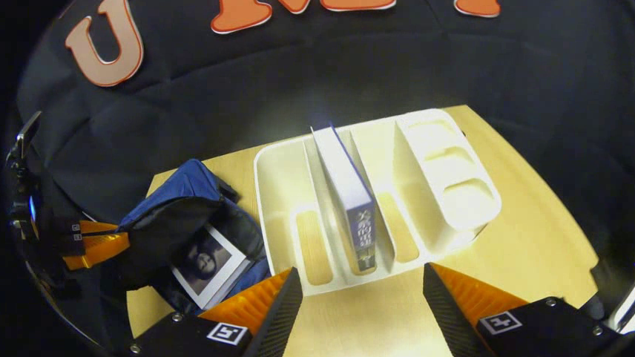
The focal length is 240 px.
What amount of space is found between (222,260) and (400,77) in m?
0.592

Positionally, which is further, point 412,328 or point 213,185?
point 213,185

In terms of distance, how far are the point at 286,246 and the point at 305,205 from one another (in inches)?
4.45

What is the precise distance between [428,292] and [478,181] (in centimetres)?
25.5

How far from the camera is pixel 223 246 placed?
403mm

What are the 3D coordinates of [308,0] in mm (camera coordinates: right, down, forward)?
(-33, -363, 318)

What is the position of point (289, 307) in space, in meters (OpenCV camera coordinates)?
(-0.018, 0.083, 0.118)

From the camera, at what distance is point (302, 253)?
44.3 centimetres

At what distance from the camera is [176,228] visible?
319 mm

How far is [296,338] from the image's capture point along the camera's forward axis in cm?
34.5

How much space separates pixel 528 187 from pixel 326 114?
21.46 inches

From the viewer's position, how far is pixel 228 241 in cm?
40.9

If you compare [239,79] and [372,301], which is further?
[239,79]

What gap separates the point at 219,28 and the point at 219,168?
42.3cm

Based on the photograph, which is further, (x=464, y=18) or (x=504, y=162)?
(x=504, y=162)

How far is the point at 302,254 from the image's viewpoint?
441mm

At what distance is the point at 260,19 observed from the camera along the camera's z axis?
1.121 feet

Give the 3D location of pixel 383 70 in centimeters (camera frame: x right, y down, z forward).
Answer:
(14.6, -28.8, 48.9)

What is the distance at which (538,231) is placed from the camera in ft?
1.010

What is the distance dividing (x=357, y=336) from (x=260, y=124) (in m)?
0.569

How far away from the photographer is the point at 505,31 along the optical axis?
1.188ft
